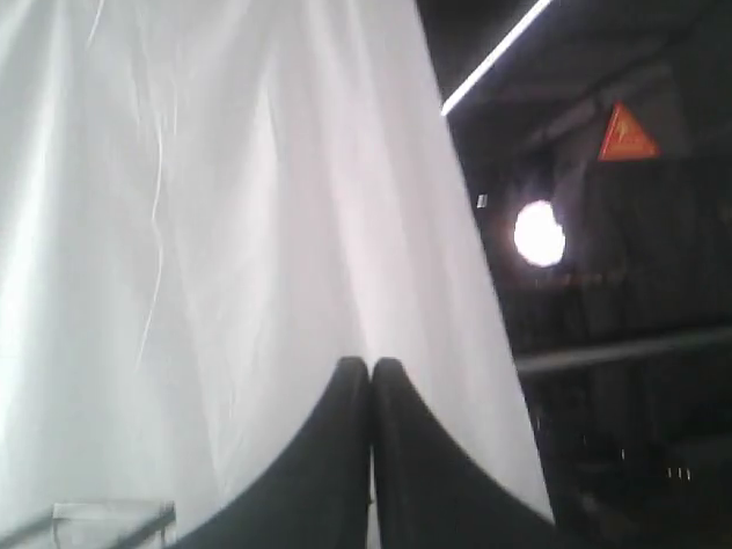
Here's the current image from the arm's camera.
* **depth to point (x=460, y=456) (millimetres):** 79
* **farthest of point (x=211, y=104) and point (x=612, y=196):** point (x=612, y=196)
* **camera range to point (x=176, y=309) (millimetres):** 798
* **point (x=719, y=49) depth (millimetres):** 2239
* **viewer distance to point (x=82, y=234) (millimetres):** 775
* **point (x=668, y=489) depth estimate (millimetres):** 2459
